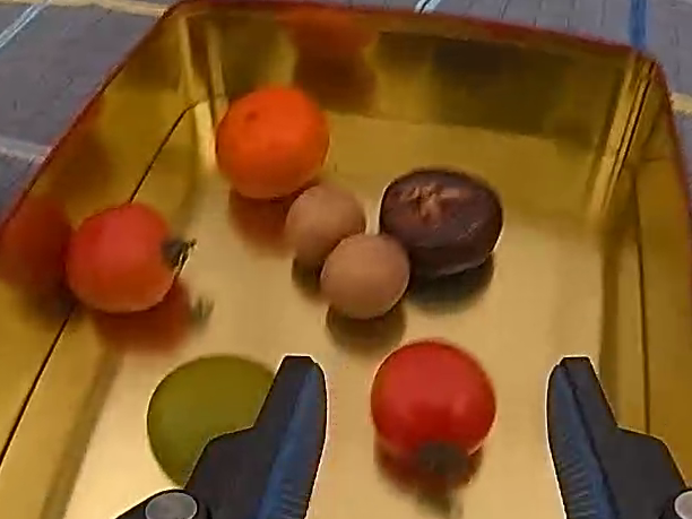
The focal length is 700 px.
What horizontal direction, left or right, takes the green fruit at [204, 415] to the red tomato at [432, 406] in this picture?
(A) left
(B) right
B
Right or left: which way would the gold tin at [537, 65] need to move to be horizontally centred in the frame?
(A) left
(B) right
A
The dark brown fruit at [441, 223] stays where it is. Does the green fruit at [204, 415] need to be moved left or right to reach it?
(A) right
(B) left
A
In this photo, which way must the gold tin at [537, 65] travel vertically to reach the green fruit at [204, 415]: up or down?
(A) up
(B) down
B
Given a maximum jaw aperture of 1.7 cm, is the dark brown fruit at [441, 223] too wide to be grasped between the jaws?
(A) No
(B) Yes
B
Is the red tomato at [432, 406] over 2 cm wide?
(A) Yes
(B) No
A
To be placed on the dark brown fruit at [441, 223], does the red tomato at [432, 406] have to go down or up in the frame?
(A) up
(B) down
A
What depth direction, closer to the camera or farther from it, takes the green fruit at [204, 415] to the gold tin at [537, 65]?
(A) farther
(B) closer
A
